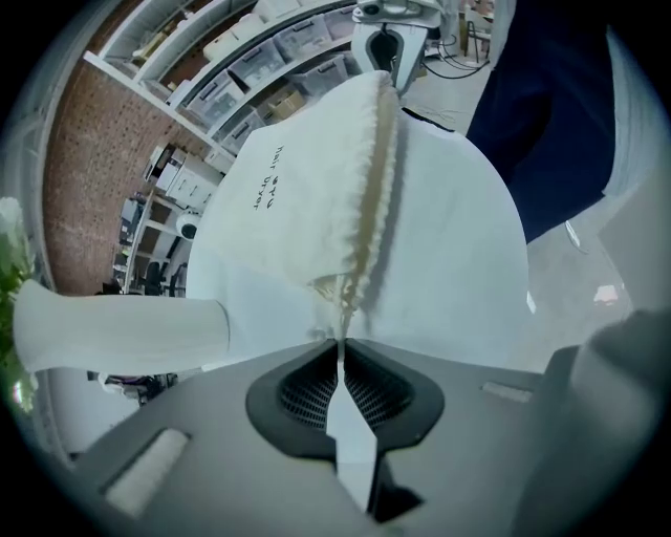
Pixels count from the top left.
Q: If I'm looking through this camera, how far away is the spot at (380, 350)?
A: 3.3 in
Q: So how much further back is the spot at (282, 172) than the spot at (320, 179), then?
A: 1.2 in
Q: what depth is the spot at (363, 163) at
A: 5.1 in
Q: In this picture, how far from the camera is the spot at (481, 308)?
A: 4.2 in
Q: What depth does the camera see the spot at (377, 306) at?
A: 5.1 in
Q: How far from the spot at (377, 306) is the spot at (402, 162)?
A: 5.8 in
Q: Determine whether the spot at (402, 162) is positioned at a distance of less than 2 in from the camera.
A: no
